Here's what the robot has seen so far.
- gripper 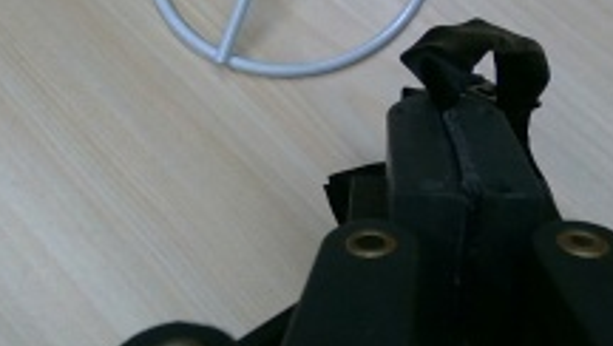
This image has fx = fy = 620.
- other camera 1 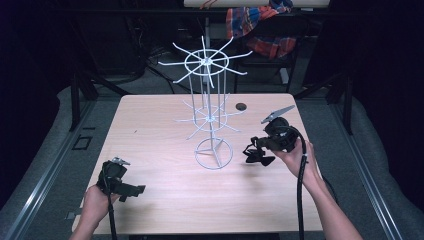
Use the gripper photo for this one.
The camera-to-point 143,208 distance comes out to 270 mm.
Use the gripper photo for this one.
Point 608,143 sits 253 mm from the camera.
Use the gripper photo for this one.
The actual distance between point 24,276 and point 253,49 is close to 132 mm.
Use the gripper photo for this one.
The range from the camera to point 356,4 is 278 mm.
